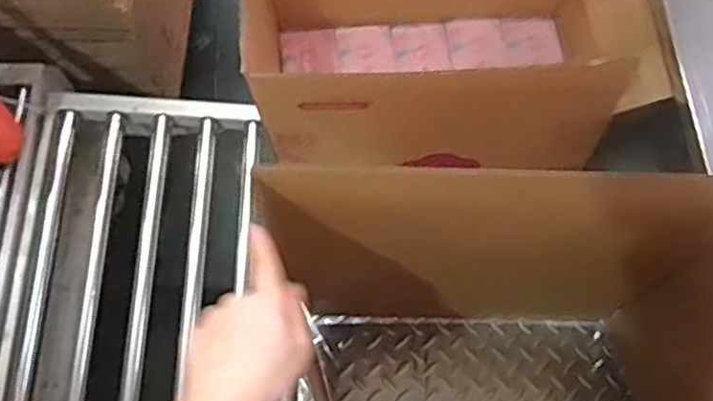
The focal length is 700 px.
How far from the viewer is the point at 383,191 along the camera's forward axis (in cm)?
63.8

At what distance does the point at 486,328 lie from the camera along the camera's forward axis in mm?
1042

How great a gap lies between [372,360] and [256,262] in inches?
21.81

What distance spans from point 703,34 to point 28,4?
105.2 cm

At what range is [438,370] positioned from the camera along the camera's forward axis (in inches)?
40.21

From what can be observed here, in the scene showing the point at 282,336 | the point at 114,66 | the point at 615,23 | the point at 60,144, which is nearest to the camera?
the point at 282,336

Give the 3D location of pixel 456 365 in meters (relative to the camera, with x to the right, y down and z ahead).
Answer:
(0.150, 0.245, 1.023)

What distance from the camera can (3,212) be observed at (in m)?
1.129

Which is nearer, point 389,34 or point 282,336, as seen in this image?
point 282,336

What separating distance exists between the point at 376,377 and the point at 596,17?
0.589 metres

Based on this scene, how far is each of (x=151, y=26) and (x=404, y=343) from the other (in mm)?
824

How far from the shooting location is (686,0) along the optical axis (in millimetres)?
971

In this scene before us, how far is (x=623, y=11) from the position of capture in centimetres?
91.9

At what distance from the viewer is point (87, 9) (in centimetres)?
118.5

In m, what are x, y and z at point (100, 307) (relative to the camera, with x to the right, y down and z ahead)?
(-0.376, 0.161, 1.070)

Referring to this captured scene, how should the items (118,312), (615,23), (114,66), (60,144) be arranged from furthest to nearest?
(114,66) → (60,144) → (118,312) → (615,23)

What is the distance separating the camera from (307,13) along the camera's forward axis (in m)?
1.076

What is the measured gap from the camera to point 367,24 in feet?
3.624

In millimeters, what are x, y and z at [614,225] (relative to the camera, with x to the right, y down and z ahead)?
(245, 24, 649)

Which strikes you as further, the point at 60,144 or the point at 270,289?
the point at 60,144

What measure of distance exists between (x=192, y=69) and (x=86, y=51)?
35.4cm

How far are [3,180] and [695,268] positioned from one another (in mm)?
1008
